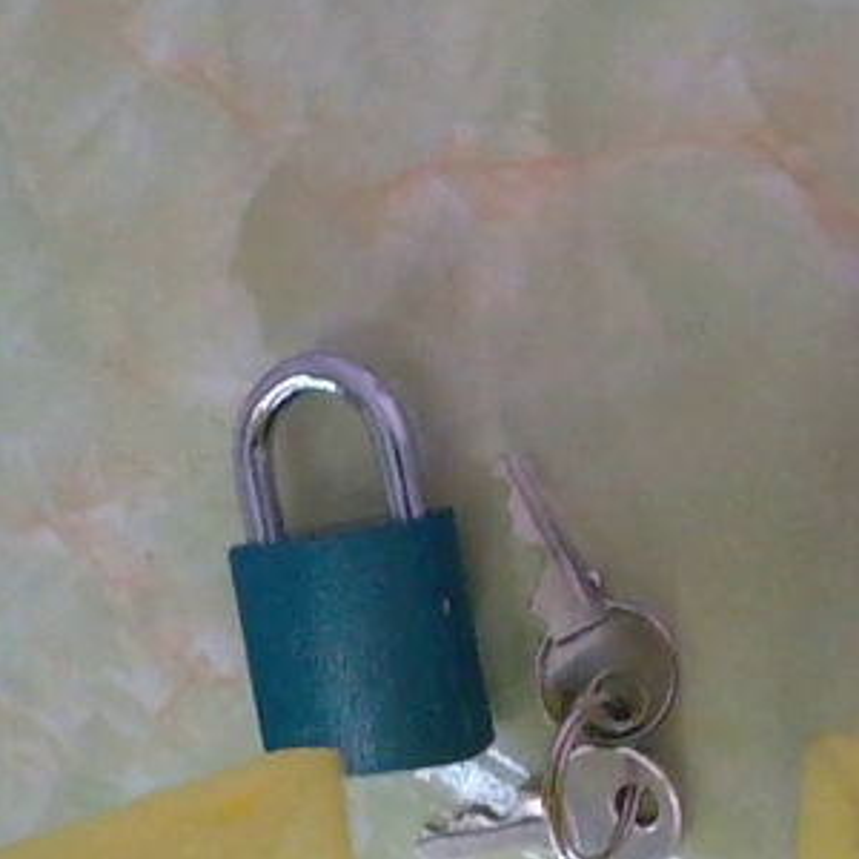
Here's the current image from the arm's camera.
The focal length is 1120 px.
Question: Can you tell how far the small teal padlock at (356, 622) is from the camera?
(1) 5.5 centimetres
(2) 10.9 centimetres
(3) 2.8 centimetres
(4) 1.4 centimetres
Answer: 2

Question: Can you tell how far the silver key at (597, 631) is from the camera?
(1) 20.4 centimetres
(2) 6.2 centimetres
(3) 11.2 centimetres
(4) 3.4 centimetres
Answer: 3

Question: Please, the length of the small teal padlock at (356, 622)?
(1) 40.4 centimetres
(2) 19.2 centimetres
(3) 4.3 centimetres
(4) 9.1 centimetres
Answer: 3

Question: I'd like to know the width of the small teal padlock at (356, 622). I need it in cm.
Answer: 2.4 centimetres

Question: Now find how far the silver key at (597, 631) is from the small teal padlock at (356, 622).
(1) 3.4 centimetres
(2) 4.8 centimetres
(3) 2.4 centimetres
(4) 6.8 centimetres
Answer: 3

